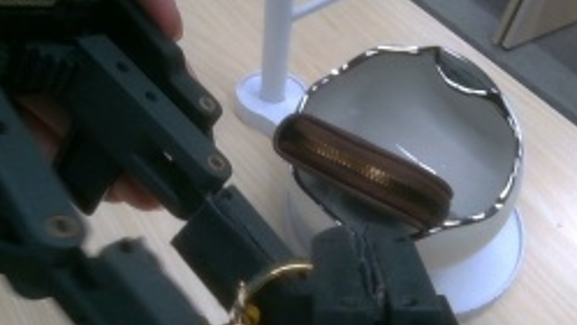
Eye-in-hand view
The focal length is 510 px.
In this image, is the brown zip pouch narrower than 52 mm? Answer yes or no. Yes.
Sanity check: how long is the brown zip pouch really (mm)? 92 mm.
